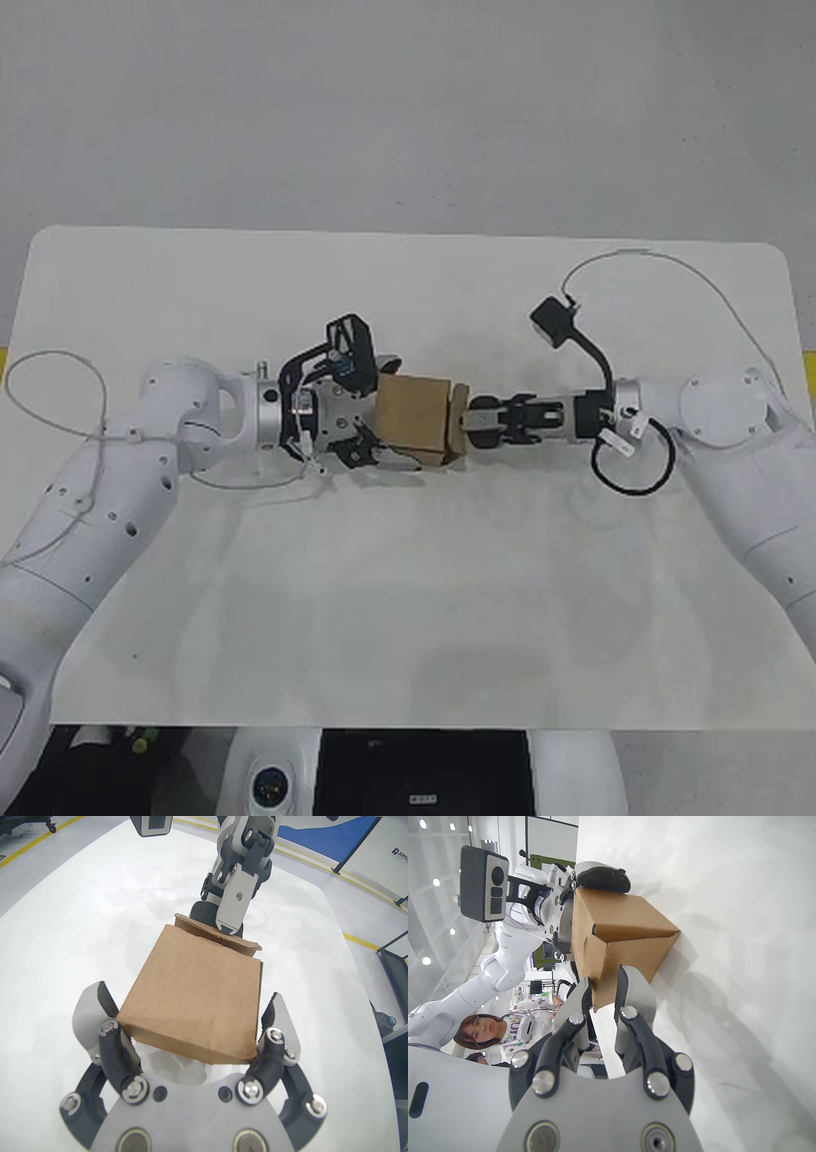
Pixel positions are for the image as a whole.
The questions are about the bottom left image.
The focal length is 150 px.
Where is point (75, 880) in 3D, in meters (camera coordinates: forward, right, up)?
(0.231, -0.193, 0.172)

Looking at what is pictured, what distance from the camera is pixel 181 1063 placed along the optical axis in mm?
148

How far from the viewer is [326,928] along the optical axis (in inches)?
13.19

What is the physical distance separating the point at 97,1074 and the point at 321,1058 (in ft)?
0.790

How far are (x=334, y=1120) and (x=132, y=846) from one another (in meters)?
0.564

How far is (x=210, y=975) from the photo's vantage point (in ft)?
0.340

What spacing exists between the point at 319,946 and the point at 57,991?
0.428 meters

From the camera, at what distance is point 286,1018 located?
0.317 feet

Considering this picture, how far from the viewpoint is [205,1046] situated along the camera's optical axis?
0.081 m

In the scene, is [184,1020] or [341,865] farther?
[341,865]

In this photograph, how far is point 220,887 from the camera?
0.521 ft

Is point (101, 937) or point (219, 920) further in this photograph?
point (101, 937)

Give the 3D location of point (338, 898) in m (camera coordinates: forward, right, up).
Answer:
(1.786, 1.811, 1.124)

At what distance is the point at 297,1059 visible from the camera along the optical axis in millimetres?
77

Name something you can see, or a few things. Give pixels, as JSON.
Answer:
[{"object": "white-and-blue display board", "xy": [366, 845]}]

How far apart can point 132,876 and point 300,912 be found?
0.364m

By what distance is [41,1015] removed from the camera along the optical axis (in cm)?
13.9

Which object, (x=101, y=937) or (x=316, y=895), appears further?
(x=316, y=895)
